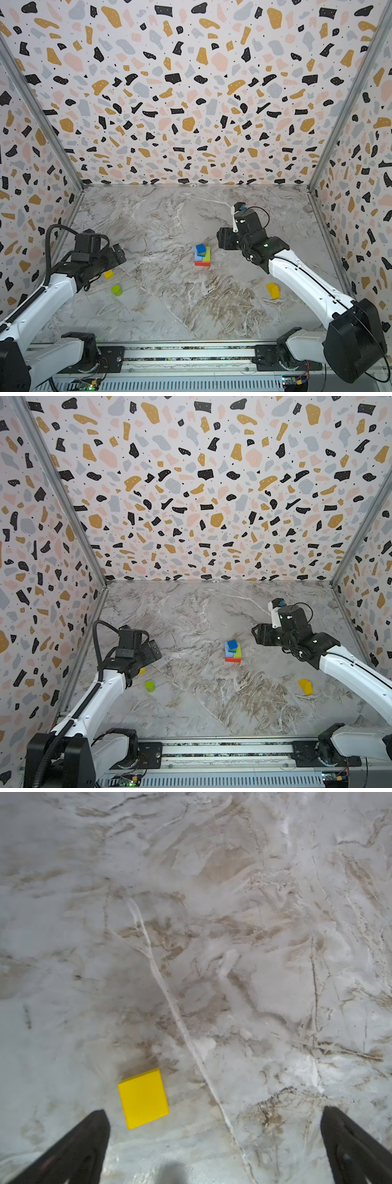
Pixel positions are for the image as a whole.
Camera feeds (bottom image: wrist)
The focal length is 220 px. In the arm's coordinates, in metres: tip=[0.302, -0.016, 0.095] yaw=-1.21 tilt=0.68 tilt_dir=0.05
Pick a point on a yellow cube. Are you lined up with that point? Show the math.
Yellow cube: at (143, 1098)
Going straight down, the gripper lands at: (187, 1084)
Error right in the picture ≈ -0.034 m
Error up in the picture ≈ -0.004 m
Picture right, in the arm's axes = (cos(yaw), sin(yaw)) = (cos(-1.21), sin(-1.21)) = (0.353, -0.936)
Picture up, in the arm's axes = (-sin(yaw), cos(yaw)) = (0.936, 0.353)
Move = error right × picture right + error up × picture up = -0.034 × (0.353, -0.936) + (-0.004) × (0.936, 0.353) = (-0.016, 0.030) m
Target = tip + move = (0.302, -0.016) + (-0.016, 0.030) = (0.286, 0.014) m
Length of the move = √((-0.016)² + 0.030²) = 0.034 m
Lined up (within 0.02 m)? 0.034 ≥ 0.02, so no
